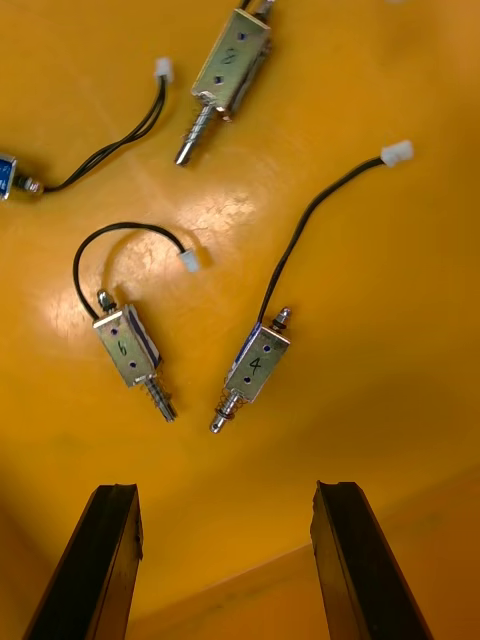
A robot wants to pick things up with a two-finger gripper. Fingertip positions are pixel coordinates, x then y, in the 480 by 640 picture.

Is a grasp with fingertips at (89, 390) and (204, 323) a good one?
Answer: Yes

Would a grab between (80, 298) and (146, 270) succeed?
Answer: No

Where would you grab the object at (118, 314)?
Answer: [[106, 370], [179, 337]]

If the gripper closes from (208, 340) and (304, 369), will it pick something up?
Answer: Yes

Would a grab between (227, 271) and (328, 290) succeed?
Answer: No

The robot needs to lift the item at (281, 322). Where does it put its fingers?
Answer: [[212, 339], [297, 377]]

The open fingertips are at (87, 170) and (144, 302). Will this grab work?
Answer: Yes

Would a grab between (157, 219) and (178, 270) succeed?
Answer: No

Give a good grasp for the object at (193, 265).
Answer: [[102, 201], [135, 265]]

